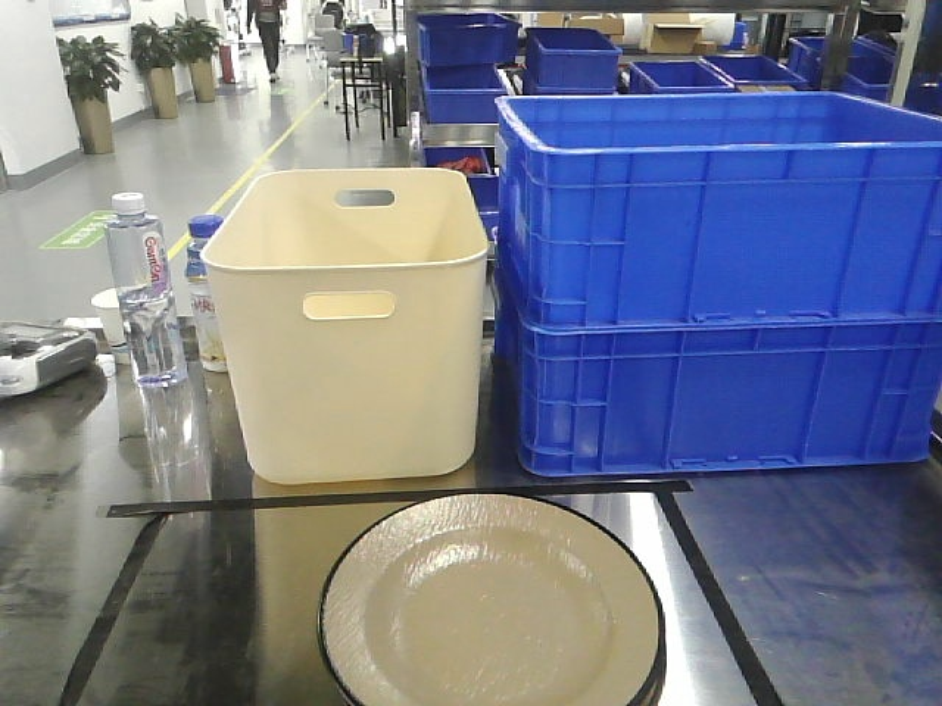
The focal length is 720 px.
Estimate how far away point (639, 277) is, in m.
0.64
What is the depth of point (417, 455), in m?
0.70
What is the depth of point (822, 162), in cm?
60.8
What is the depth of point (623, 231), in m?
0.62
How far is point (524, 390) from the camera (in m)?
0.71
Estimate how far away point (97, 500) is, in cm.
69.9
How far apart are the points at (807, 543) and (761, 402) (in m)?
0.14
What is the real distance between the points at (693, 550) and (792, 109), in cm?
57.3
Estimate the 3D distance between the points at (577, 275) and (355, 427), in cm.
24.7
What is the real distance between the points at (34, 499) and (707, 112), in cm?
85.2
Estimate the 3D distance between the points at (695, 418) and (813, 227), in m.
0.20
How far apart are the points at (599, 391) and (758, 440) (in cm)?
17.9
